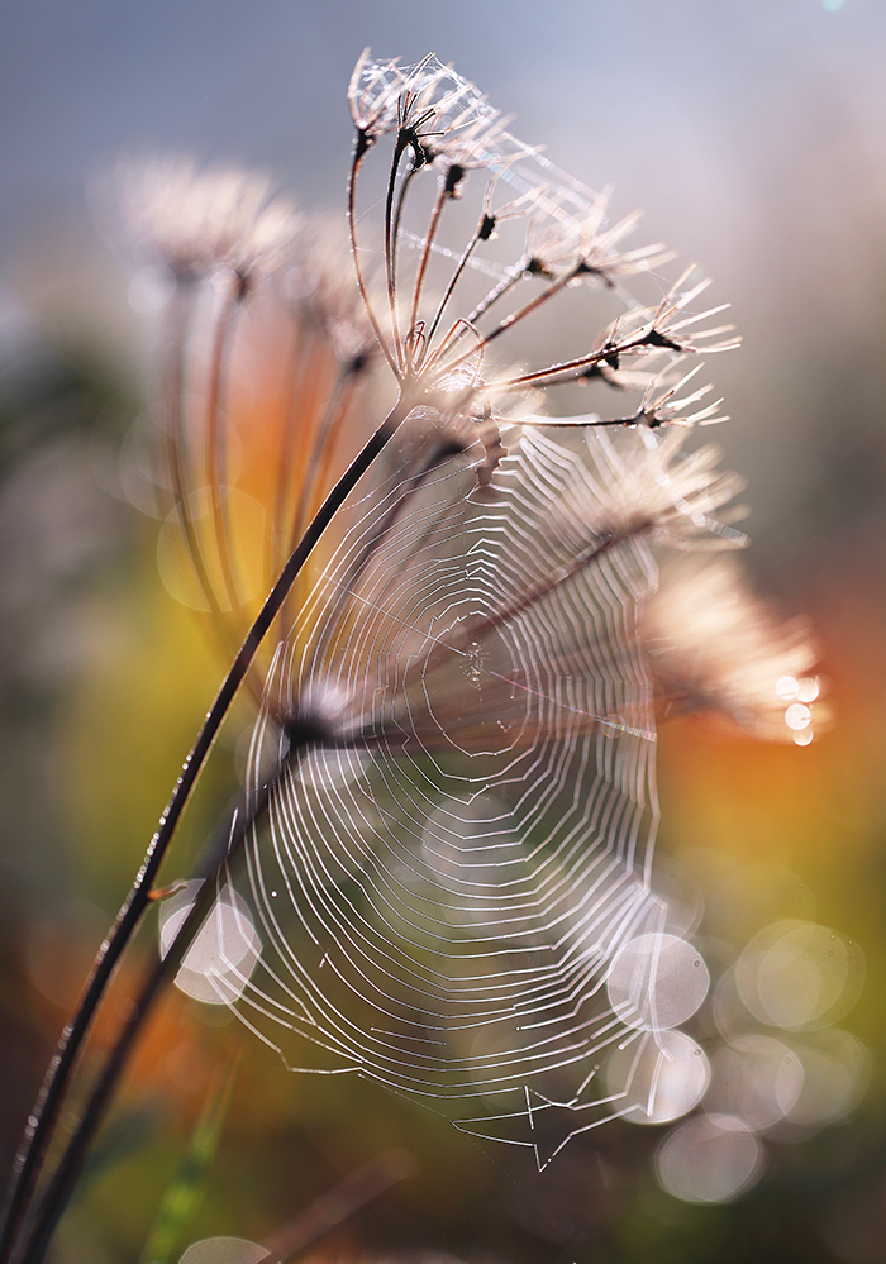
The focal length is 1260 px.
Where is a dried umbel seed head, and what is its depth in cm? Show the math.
Position in the image: (520, 272)
Endpoints: (349, 101), (706, 420)
Apparent size = √((706 - 349)² + (420 - 101)²) = 479 px
Actual size ≈ 8.5 cm
Depth = focal length · actual size / apparent size = 1260 · 8.5 / 479 = 22.4 cm
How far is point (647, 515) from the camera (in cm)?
28.4
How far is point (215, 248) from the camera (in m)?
0.294
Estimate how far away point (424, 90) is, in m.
0.216
